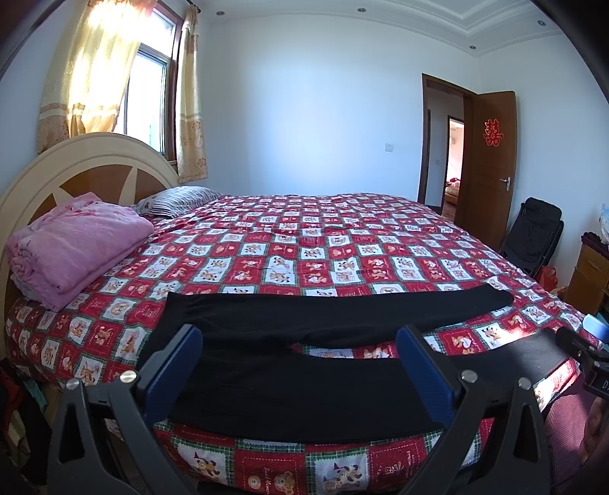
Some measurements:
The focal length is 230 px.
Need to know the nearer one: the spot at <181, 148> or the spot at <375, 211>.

the spot at <375, 211>

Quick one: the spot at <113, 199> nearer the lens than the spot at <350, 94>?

yes

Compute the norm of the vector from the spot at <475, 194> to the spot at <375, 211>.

2.12 m

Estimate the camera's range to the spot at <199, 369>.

0.31 m

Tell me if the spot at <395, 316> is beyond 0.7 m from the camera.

no

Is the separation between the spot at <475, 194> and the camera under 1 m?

no

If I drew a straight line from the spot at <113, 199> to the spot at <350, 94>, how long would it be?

2.39 m

